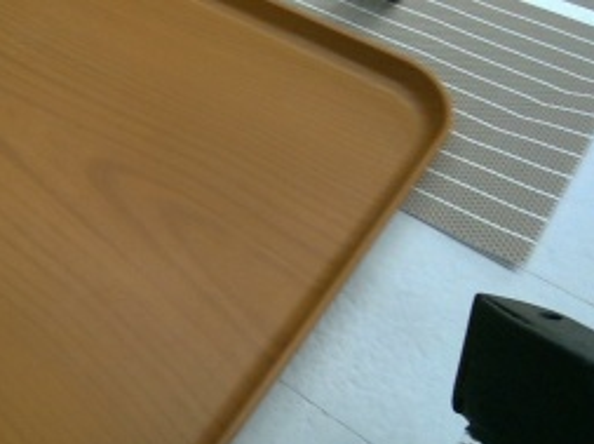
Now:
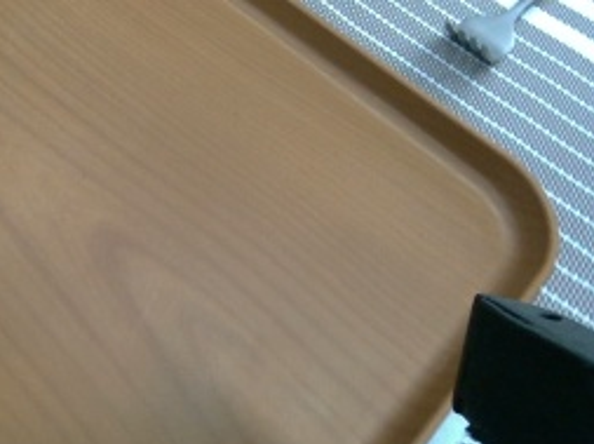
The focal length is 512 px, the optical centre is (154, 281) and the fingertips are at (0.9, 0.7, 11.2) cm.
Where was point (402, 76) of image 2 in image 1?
[317, 18]
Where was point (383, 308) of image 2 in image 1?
[322, 185]
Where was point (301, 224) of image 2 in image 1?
[251, 136]
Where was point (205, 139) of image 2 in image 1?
[169, 89]
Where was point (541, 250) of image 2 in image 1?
[439, 124]
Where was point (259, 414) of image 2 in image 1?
[231, 269]
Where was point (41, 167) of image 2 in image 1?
[45, 127]
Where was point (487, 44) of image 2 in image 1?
out of view
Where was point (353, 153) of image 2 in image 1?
[287, 82]
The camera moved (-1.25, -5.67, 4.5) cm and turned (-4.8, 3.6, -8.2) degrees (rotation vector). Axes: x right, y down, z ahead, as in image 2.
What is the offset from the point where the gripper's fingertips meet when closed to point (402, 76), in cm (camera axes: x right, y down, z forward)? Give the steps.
Same point in image 1: (317, 18)
Lens distortion: small
Without the rotation = (317, 18) rotated by (4.8, -3.6, 8.2) degrees = (328, -8)
Shift in y = -8 − 76 = -84 px
Pixels from centre = -8 − 281 = -289 px
Depth = (focal length × move down − pixels from centre × move ahead) ÷ shift = (512 × (-5.67) − (-289) × 4.5) ÷ (-84) = (-2903.04 − (-1300.5)) ÷ (-84) = -1602.54 ÷ (-84) = 19.1 cm
Right of the camera = (x − centre x) × depth ÷ focal length = (402 − 154) × 19.1 ÷ 512 = 9.3 cm
Down from the camera = (y − centre y) × depth ÷ focal length = (76 − 281) × 19.1 ÷ 512 = -7.6 cm
From the fingertips = (right, down, depth) − fingertips = (9.3, -7.6, 19.1) − (0.9, 0.7, 11.2) = (8.4, -8.3, 7.9) cm
Between the fingers? no
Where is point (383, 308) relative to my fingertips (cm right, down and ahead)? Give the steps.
Same point in image 1: (322, 185)
Lens distortion: small
Without the rotation = (322, 185) rotated by (4.8, -3.6, 8.2) degrees = (305, 165)
Shift in y = 165 − 308 = -143 px
Pixels from centre = 165 − 281 = -116 px
Depth = (focal length × move down − pixels from centre × move ahead) ÷ shift = (512 × (-5.67) − (-116) × 4.5) ÷ (-143) = (-2903.04 − (-522)) ÷ (-143) = -2381.04 ÷ (-143) = 16.7 cm
Right of the camera = (x − centre x) × depth ÷ focal length = (383 − 154) × 16.7 ÷ 512 = 7.5 cm
Down from the camera = (y − centre y) × depth ÷ focal length = (308 − 281) × 16.7 ÷ 512 = 0.9 cm
From the fingertips = (right, down, depth) − fingertips = (7.5, 0.9, 16.7) − (0.9, 0.7, 11.2) = (6.6, 0.2, 5.5) cm
Between the fingers? no
